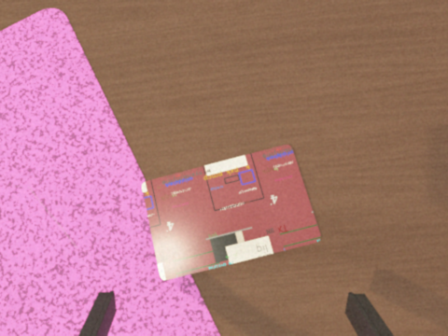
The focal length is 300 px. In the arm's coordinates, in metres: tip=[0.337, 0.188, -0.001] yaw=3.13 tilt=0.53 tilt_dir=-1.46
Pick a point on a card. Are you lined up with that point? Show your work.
Card: at (229, 212)
Where the gripper would land: (229, 286)
Gap right in the image ≈ 0.001 m
Gap up in the image ≈ 0.038 m
Image right, in the arm's axes = (cos(yaw), sin(yaw)) = (cos(3.13), sin(3.13)) = (-1.000, 0.012)
Image up, in the arm's axes = (-sin(yaw), cos(yaw)) = (-0.012, -1.000)
Move = gap right · image right + gap up · image up = 0.001 · (-1.000, 0.012) + 0.038 · (-0.012, -1.000) = (-0.001, -0.038) m
Goal = tip + move = (0.337, 0.188) + (-0.001, -0.038) = (0.336, 0.150) m
Length of the move = √((-0.001)² + (-0.038)²) = 0.038 m
Lined up (within 0.02 m)? 0.038 ≥ 0.02, so no
